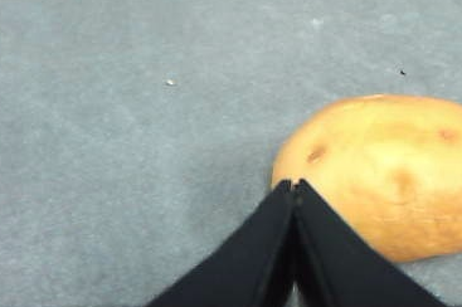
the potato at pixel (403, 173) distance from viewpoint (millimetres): 192
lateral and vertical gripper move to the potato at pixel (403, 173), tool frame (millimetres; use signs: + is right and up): +36, -25
